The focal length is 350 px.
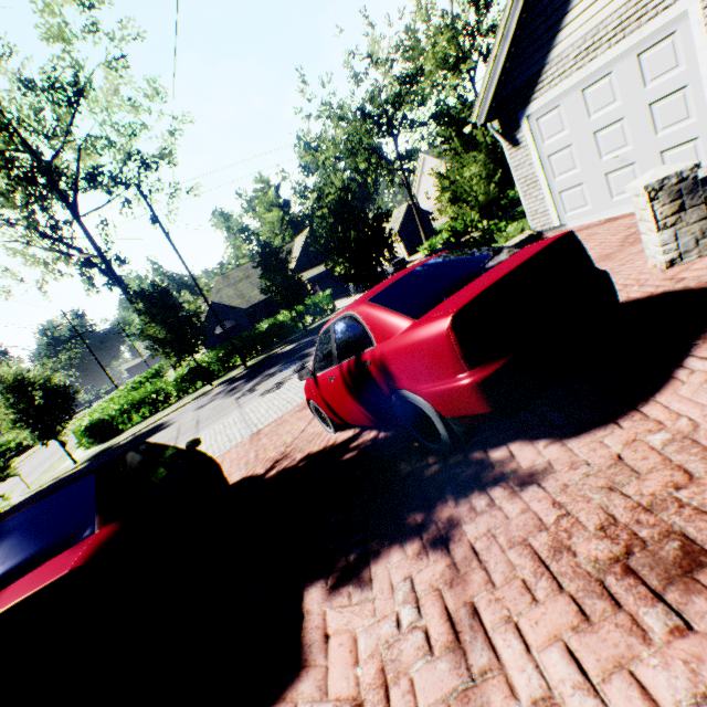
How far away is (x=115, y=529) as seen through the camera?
245cm

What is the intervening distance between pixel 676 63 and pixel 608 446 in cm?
834

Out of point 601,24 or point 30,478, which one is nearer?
point 601,24

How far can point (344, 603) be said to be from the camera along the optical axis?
7.31 feet

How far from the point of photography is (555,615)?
148cm

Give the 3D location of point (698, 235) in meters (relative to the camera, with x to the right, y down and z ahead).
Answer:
(3.40, -1.16, 3.48)

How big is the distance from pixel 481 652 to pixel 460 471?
129cm

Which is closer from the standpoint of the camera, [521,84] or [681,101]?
[681,101]

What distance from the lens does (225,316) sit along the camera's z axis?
1312 inches

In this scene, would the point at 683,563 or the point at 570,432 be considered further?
the point at 570,432

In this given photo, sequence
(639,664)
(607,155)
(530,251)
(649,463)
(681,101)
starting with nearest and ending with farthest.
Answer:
(639,664)
(649,463)
(530,251)
(681,101)
(607,155)

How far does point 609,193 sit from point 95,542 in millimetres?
10849

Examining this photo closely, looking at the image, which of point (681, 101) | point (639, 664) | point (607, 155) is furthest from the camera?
point (607, 155)

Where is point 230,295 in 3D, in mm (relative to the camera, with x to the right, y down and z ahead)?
(-12674, -5968, 36375)

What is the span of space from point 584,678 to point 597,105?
10061 millimetres

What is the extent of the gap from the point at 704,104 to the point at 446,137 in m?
12.5

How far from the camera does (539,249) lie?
2.69 meters

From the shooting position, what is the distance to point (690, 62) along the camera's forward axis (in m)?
6.21

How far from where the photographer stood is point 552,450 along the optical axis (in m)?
2.36

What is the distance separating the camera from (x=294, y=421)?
886cm

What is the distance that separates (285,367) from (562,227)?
12.5 meters

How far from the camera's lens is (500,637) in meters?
1.53

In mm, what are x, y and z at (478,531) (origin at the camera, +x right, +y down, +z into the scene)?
(747, 1064, 2107)
